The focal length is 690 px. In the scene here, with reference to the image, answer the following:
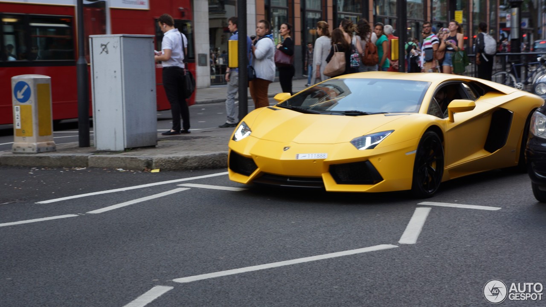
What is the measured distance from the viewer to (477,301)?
3641mm

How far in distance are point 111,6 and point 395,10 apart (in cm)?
3406

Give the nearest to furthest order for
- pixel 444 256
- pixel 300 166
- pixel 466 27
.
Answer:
1. pixel 444 256
2. pixel 300 166
3. pixel 466 27

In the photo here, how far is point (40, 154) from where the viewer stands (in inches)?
356

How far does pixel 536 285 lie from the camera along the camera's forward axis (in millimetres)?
3885

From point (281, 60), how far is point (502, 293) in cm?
902

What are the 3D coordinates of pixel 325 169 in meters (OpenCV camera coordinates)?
(0.46, 0.14, 6.04)

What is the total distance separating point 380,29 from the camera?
1480cm

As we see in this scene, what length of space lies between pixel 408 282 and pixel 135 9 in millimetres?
12449

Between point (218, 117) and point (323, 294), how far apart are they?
12499 millimetres

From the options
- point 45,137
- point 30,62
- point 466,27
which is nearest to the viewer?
point 45,137

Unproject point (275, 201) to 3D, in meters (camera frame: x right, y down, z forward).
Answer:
(0.02, 0.44, 6.37)

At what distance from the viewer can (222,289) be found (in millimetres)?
3877

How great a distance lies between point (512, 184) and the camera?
715cm

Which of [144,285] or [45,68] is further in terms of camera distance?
[45,68]

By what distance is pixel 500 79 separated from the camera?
1997cm

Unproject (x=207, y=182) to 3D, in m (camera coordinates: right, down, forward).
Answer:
(-0.71, 0.32, 7.48)

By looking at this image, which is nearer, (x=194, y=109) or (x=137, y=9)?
(x=137, y=9)

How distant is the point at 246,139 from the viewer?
662 centimetres

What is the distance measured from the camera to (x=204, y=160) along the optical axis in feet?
27.6

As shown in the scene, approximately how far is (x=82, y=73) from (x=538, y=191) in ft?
20.1

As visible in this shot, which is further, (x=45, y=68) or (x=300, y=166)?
(x=45, y=68)

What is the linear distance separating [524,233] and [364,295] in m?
1.91
